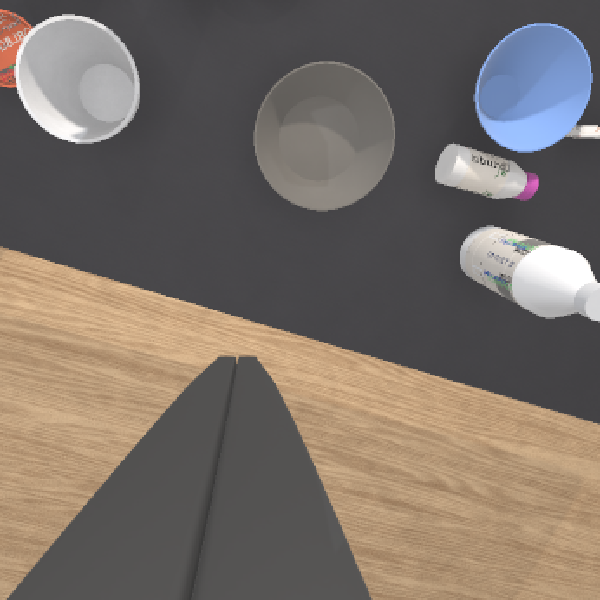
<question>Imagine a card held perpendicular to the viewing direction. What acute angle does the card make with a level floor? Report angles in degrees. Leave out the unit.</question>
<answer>21</answer>
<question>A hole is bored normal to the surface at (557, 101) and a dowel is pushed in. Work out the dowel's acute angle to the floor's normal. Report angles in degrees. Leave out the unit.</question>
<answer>59</answer>
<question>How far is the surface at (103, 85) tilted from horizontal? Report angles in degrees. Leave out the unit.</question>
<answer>0</answer>
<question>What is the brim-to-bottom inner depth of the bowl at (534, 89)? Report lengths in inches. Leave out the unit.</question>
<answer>2</answer>
